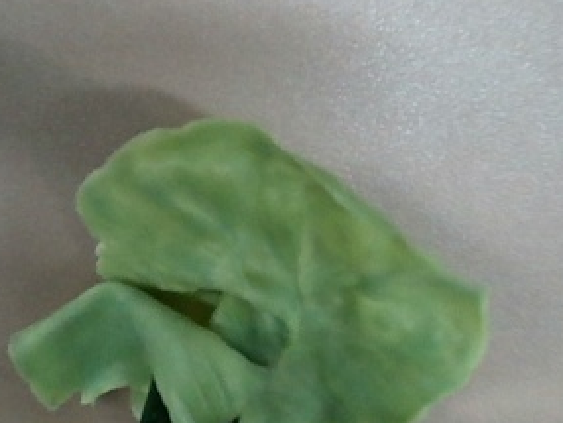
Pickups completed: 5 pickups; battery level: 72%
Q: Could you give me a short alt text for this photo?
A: A folded, lettuce-like green leaf lying on a plain greyish surface.
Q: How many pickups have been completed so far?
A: So far, 5 pickups have been completed.
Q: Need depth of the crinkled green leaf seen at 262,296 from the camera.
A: roughly 14.7 cm
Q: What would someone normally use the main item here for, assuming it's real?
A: Eating, such as in a salad
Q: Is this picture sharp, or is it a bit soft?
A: It is rather soft and blurry, with little fine detail.
